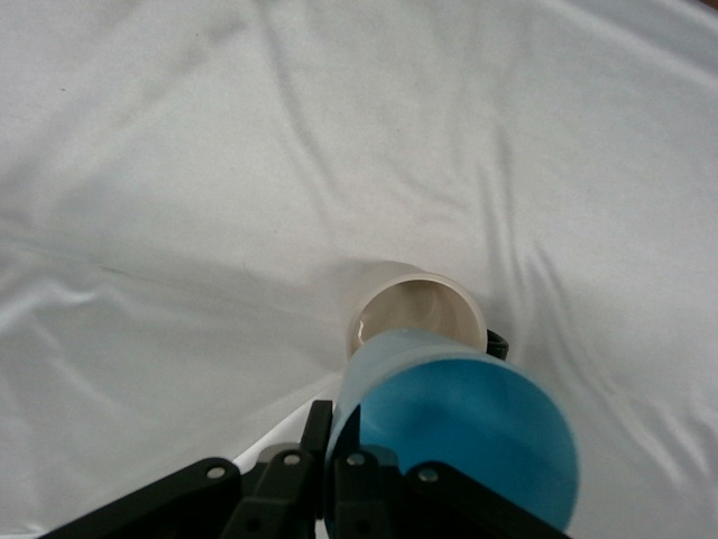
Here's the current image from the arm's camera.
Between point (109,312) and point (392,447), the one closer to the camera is point (392,447).
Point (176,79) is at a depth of 12.5 inches.
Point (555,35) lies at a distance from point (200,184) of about 12.0 inches.
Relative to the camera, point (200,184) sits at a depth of 13.0 inches.
